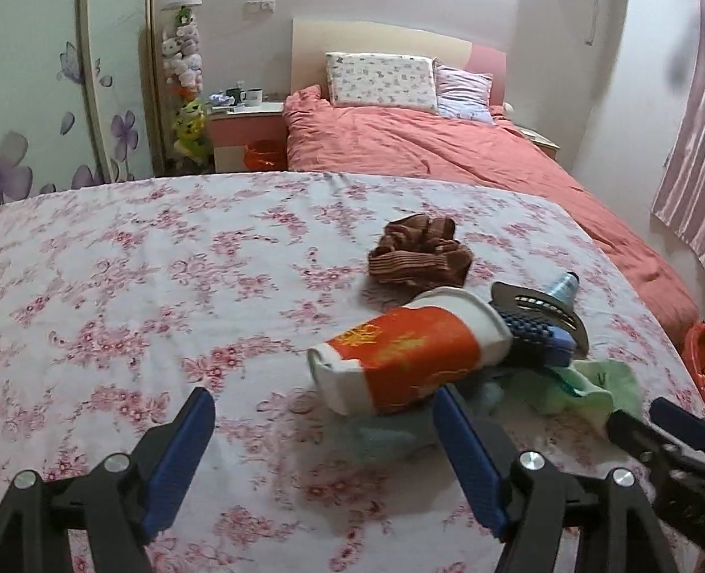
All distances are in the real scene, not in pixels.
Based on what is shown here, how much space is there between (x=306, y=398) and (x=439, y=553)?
11.1cm

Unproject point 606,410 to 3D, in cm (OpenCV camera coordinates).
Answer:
(15.9, 7.3, 16.5)

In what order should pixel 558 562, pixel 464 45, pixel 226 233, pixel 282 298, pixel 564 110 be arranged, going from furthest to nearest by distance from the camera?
pixel 564 110
pixel 464 45
pixel 226 233
pixel 282 298
pixel 558 562

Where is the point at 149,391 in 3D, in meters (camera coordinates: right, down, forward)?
(-0.117, 0.060, 0.172)

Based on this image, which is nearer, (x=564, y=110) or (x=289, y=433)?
(x=289, y=433)

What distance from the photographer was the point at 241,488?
141mm

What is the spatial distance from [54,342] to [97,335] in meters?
0.04

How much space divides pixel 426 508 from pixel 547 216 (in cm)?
42.3

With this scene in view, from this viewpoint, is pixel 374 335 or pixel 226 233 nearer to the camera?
pixel 374 335

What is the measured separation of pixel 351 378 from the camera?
14.2 centimetres

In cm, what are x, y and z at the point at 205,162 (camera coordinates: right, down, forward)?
(-88.4, -77.3, 192.6)

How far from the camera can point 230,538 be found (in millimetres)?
121

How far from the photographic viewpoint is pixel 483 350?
15.1cm

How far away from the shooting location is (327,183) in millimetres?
396

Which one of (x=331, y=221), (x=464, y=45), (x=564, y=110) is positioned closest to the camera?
(x=331, y=221)

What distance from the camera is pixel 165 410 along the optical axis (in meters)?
0.17

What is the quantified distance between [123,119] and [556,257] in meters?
1.88

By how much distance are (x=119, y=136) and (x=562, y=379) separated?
6.171ft

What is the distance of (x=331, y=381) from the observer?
144 mm

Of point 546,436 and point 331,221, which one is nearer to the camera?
point 546,436

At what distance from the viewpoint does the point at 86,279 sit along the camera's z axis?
0.23m

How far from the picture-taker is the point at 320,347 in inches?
6.16

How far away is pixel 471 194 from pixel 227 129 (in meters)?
1.72
